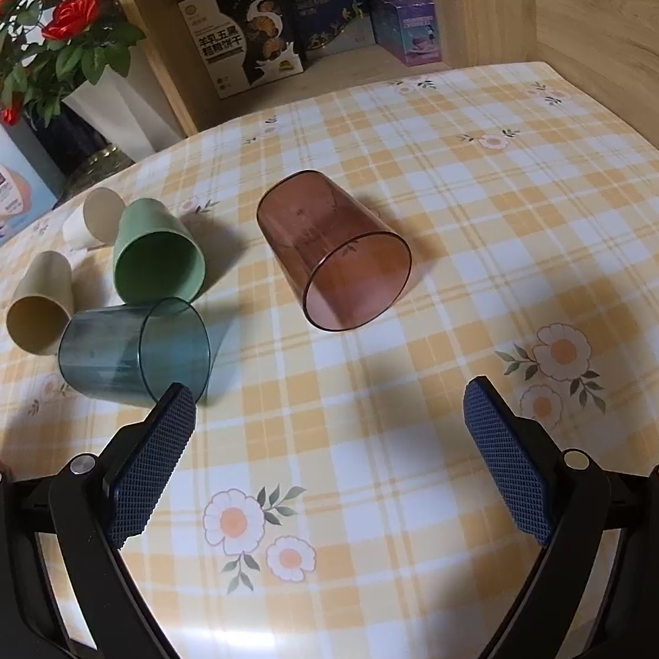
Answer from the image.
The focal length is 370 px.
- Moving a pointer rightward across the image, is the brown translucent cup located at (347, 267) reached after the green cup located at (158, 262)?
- yes
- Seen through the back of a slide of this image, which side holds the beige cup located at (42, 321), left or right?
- right
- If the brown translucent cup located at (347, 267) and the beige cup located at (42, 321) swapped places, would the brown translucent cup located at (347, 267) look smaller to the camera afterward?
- yes
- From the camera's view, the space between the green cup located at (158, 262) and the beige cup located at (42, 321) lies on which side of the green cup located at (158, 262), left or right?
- left
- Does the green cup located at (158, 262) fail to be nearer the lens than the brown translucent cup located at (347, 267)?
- yes
